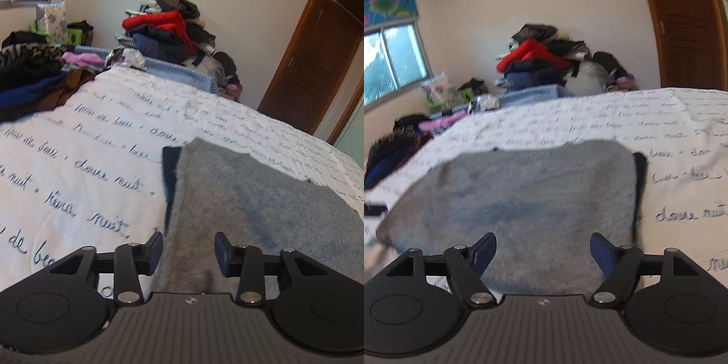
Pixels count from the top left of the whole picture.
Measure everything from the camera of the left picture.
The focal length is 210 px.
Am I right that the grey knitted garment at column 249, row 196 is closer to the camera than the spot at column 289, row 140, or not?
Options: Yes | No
Yes
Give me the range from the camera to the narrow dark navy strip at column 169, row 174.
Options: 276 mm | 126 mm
276 mm
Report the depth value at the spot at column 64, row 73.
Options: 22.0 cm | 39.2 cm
39.2 cm
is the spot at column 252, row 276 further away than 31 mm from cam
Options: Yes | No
Yes
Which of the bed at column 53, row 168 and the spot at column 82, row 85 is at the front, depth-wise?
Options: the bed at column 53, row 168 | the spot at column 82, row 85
the bed at column 53, row 168
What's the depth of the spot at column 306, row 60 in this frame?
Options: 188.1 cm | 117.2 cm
188.1 cm
